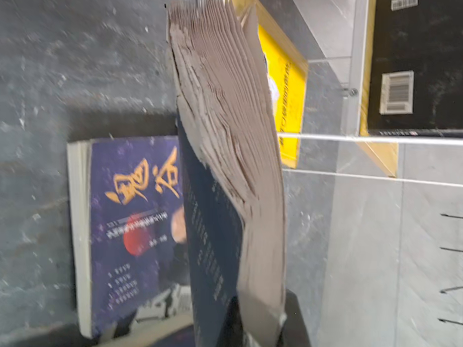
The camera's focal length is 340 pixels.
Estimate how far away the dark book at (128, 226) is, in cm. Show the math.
Real size: about 14.9 cm
Edge pixels: (122, 138), (134, 311)
Size in the image = sqrt((134 - 122)^2 + (311 - 138)^2) = 173 px
Depth = focal length * real size / size in the image = 340 * 14.9 / 173 = 29.3 cm
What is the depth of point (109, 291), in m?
0.28
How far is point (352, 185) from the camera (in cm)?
102.4
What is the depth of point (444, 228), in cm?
87.1
